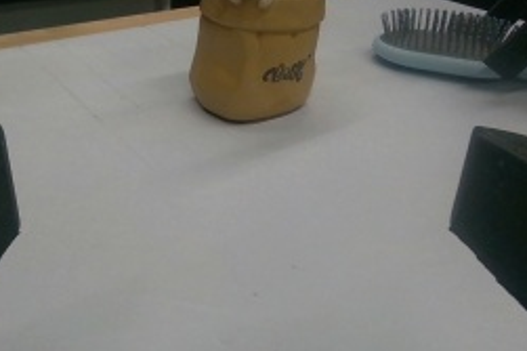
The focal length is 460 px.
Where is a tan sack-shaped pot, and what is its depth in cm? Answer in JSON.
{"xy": [255, 49], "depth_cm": 26.6}
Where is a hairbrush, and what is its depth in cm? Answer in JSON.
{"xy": [448, 45], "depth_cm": 39.2}
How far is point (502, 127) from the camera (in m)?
0.31
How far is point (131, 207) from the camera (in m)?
0.22
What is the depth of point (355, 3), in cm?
56.6
